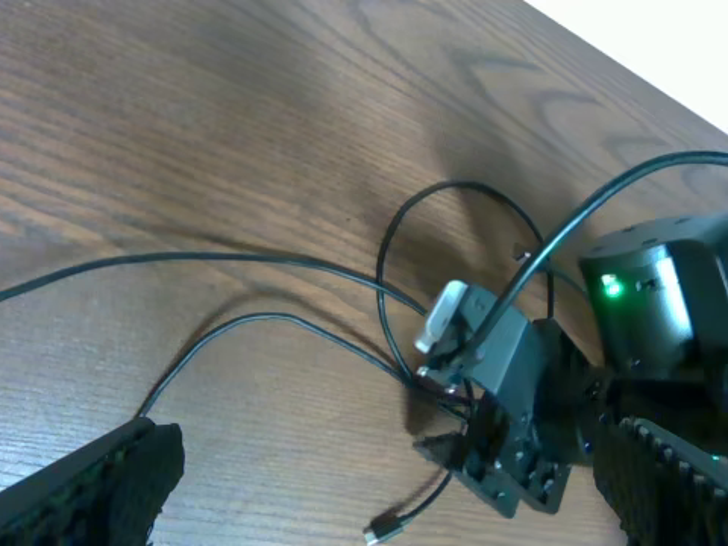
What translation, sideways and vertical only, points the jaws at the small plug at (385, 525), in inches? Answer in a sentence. 0 inches left and 10 inches down should do it.
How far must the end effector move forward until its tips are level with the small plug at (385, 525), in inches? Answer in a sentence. That'd be 7 inches.
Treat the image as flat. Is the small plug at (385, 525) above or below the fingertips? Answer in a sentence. In the image, the small plug at (385, 525) is below the fingertips.
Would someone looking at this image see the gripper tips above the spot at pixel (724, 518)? Yes.
